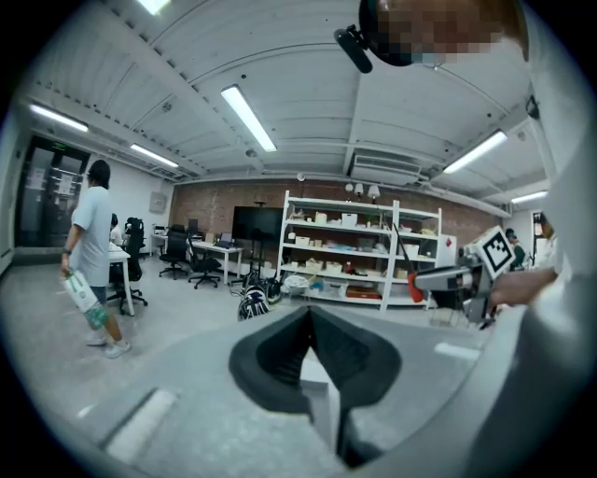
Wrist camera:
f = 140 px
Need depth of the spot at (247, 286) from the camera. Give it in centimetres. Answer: 233.2 centimetres.
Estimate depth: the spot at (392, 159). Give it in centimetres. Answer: 205.3 centimetres.
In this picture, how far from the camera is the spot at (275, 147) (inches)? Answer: 76.7 inches.
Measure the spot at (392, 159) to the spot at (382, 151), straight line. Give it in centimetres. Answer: 22.1 centimetres.
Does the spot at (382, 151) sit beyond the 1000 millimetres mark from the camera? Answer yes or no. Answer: Yes.
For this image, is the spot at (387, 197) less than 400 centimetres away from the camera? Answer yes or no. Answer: Yes.
